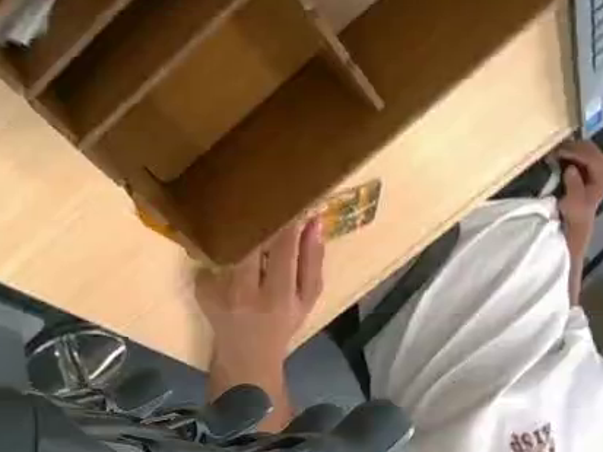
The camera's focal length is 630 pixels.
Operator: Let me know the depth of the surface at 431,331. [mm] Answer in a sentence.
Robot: The surface at 431,331 is at a depth of 884 millimeters.
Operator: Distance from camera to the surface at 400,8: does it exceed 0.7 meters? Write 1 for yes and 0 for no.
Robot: 0
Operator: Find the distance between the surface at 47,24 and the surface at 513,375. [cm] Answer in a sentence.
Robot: The straight-line distance between the surface at 47,24 and the surface at 513,375 is 81.0 centimeters.
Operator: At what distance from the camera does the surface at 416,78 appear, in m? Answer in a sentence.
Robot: The range from the camera to the surface at 416,78 is 0.286 meters.
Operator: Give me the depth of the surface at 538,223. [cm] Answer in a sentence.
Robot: The camera is separated from the surface at 538,223 by 92.3 centimeters.
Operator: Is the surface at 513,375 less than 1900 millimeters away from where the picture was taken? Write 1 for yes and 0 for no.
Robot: 1
